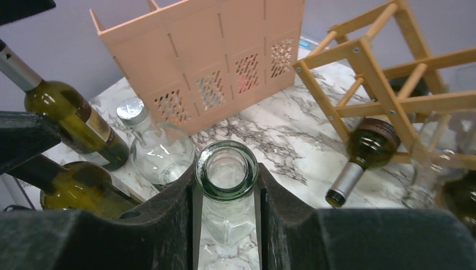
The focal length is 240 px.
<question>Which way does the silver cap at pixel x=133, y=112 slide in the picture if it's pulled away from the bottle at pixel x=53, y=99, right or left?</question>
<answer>right</answer>
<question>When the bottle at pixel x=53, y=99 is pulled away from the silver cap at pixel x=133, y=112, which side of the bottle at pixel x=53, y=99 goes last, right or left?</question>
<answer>right</answer>
